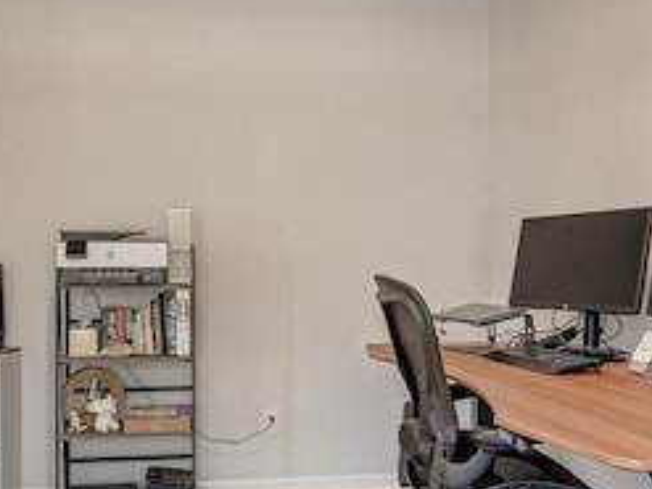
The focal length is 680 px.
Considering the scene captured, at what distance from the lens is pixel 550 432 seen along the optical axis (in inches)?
47.1

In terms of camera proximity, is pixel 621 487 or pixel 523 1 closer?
pixel 621 487

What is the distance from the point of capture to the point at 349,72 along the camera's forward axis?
337 cm

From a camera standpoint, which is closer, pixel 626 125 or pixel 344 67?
pixel 626 125

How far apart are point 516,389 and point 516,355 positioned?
47cm

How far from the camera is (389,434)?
331 cm

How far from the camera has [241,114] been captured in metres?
3.24

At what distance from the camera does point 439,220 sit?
342 cm

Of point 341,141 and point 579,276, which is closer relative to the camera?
point 579,276

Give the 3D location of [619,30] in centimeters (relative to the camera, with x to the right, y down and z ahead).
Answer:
(102, -75, 251)

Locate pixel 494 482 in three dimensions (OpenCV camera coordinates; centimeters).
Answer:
(40, 57, 162)

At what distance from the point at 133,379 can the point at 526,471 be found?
6.48ft

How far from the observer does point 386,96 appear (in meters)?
3.40

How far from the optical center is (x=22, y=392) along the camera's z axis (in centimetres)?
298

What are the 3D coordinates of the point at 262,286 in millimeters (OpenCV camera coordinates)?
(-316, 209, 3227)

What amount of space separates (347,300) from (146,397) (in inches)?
41.9

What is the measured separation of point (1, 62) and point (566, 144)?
249cm

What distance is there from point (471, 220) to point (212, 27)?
1571 millimetres

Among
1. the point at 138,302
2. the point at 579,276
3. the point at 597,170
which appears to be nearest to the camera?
the point at 579,276

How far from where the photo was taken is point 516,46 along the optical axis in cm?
325

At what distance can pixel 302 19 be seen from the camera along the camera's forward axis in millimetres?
3324

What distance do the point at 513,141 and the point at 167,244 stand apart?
5.45 ft

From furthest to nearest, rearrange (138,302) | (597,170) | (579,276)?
(138,302) > (597,170) > (579,276)
